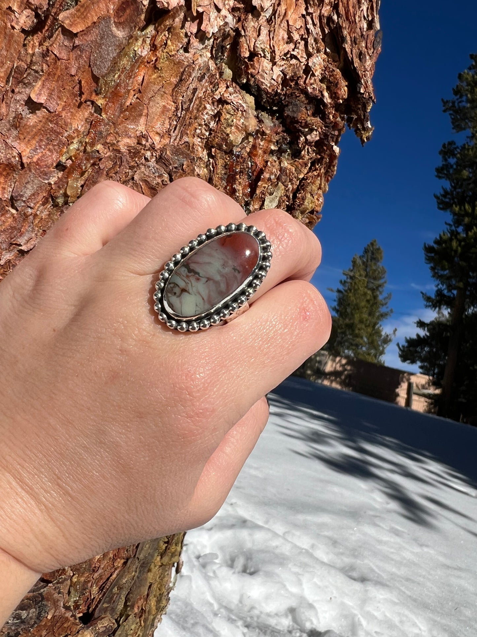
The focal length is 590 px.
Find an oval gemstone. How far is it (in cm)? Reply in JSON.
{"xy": [211, 274], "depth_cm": 16.3}
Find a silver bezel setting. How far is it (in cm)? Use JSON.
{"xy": [226, 302], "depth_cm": 16.0}
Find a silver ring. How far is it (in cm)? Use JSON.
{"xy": [212, 278], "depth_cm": 16.3}
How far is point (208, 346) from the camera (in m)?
0.155
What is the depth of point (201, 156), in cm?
23.7
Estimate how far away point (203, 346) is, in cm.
15.6
